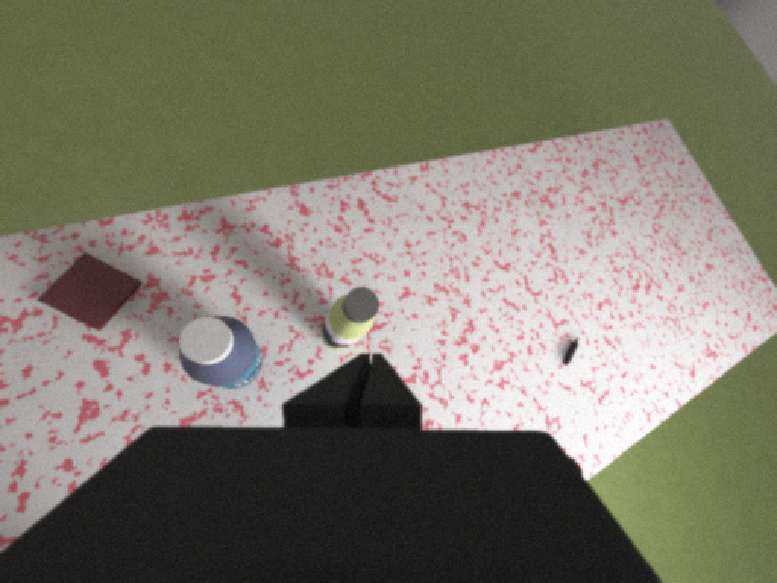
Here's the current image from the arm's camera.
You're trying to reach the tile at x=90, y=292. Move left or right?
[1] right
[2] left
[2] left
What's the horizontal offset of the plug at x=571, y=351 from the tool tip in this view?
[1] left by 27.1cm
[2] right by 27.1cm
[2] right by 27.1cm
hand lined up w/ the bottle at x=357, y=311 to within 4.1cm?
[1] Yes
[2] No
[1] Yes
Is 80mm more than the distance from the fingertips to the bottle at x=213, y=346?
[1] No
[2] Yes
[1] No
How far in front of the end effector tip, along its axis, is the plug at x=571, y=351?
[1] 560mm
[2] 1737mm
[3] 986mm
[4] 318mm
[4] 318mm
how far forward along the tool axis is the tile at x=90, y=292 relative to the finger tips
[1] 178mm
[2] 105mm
[1] 178mm
